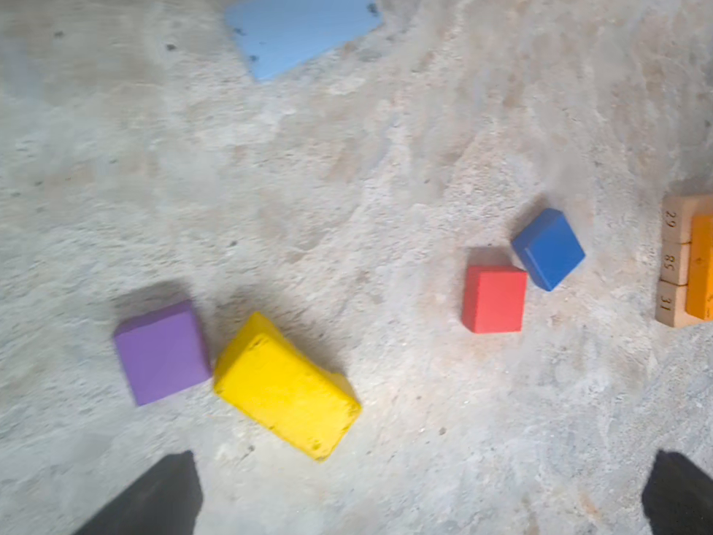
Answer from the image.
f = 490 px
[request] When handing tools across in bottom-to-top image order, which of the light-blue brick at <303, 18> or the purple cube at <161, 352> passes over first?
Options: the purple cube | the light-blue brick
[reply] the purple cube
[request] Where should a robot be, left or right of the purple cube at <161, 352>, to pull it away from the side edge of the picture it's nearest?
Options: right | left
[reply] right
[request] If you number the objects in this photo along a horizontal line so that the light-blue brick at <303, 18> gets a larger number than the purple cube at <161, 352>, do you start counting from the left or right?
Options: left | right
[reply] left
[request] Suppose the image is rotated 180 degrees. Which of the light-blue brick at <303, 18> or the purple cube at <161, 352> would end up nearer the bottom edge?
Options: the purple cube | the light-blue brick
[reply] the light-blue brick
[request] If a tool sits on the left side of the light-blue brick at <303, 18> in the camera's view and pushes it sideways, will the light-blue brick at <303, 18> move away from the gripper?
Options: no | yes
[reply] no
